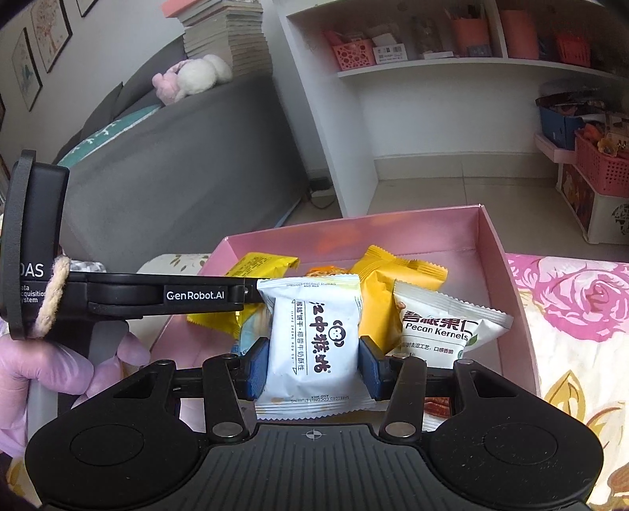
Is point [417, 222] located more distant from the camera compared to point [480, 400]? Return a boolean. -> True
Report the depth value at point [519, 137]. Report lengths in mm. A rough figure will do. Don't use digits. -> Seven hundred eighty-four millimetres
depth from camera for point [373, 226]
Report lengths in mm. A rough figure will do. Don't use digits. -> Two hundred fifty-one millimetres
